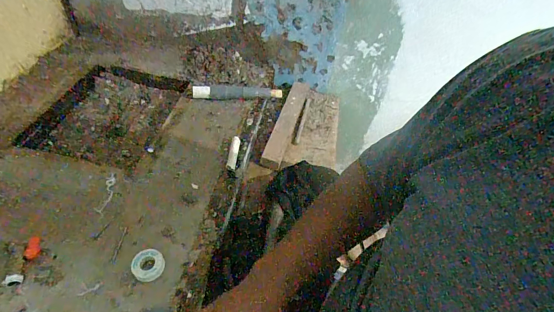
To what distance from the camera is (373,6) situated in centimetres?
90.0

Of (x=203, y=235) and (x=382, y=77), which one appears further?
(x=382, y=77)

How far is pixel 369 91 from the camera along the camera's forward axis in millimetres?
1073

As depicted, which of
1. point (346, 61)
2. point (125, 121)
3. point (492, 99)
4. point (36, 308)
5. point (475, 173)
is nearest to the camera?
point (492, 99)

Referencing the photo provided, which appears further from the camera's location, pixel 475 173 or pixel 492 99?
pixel 475 173

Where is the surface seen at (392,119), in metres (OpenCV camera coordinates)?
(0.417, -0.131, 1.152)

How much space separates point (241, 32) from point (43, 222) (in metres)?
0.712

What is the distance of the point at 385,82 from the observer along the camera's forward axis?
105.4 centimetres

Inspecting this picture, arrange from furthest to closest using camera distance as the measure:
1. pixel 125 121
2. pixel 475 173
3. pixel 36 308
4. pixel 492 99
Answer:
pixel 125 121 > pixel 36 308 > pixel 475 173 > pixel 492 99

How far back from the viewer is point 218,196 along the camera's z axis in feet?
2.190

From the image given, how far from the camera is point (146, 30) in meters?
1.066

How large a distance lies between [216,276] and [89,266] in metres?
0.223

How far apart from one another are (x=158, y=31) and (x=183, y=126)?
44.3cm

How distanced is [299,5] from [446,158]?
71.3 cm

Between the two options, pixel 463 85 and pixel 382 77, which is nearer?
pixel 463 85

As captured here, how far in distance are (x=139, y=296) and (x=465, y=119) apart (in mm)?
538

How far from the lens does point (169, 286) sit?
1.788 ft

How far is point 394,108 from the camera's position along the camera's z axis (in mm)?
1121

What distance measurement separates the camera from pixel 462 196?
34.0 centimetres

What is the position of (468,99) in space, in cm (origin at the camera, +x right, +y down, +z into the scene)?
(17.7, -5.3, 29.5)

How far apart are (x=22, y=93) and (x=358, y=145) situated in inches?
41.79

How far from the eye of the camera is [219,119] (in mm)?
848

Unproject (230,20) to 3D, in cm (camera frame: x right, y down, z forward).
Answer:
(-13.9, -40.9, 96.4)
